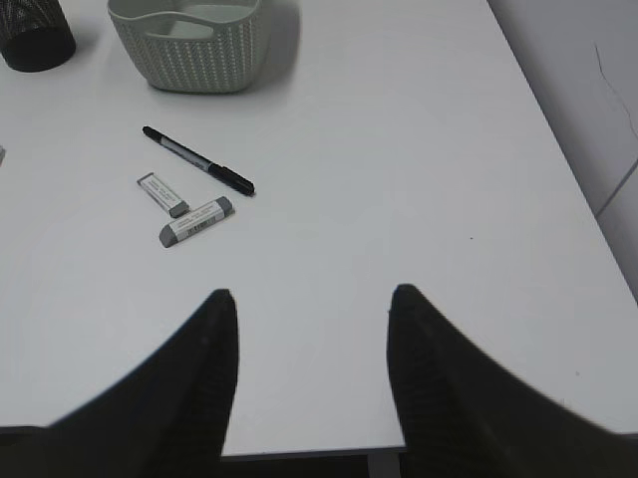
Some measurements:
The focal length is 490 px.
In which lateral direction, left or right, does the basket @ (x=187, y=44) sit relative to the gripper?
left
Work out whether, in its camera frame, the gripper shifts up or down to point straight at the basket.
up
